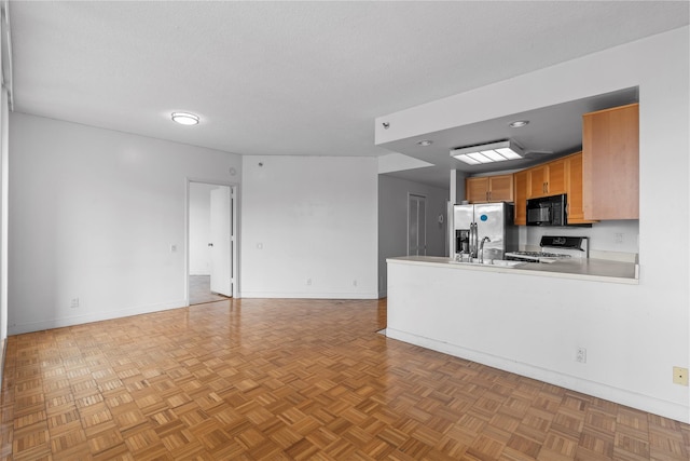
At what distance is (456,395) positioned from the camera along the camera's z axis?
2.43m

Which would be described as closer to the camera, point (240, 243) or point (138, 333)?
point (138, 333)

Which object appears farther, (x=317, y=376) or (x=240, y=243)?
(x=240, y=243)

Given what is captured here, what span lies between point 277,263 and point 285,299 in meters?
0.65

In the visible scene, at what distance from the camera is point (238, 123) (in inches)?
162

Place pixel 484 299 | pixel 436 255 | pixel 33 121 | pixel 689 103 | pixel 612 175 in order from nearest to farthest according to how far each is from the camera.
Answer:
pixel 689 103 → pixel 612 175 → pixel 484 299 → pixel 33 121 → pixel 436 255

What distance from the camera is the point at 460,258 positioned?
350 centimetres

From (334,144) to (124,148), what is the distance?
2.98m

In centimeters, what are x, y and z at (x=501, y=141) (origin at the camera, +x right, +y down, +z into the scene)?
(173, -98, 356)

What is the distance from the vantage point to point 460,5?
1.91m

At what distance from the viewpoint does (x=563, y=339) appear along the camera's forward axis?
2555 millimetres

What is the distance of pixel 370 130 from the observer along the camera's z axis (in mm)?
4270

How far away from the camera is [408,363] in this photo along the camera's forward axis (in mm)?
3016

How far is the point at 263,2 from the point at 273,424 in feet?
8.49

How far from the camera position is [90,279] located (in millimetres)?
4238

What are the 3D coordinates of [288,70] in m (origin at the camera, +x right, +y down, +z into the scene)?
(-0.48, -1.35, 2.72)

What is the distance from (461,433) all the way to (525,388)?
90cm

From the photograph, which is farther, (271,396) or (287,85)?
(287,85)

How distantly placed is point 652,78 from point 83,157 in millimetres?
5852

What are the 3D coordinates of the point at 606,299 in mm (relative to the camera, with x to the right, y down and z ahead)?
(1922, 507, 2371)

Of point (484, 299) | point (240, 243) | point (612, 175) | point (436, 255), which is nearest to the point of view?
point (612, 175)

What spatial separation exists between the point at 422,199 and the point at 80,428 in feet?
21.3

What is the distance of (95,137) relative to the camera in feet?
14.1
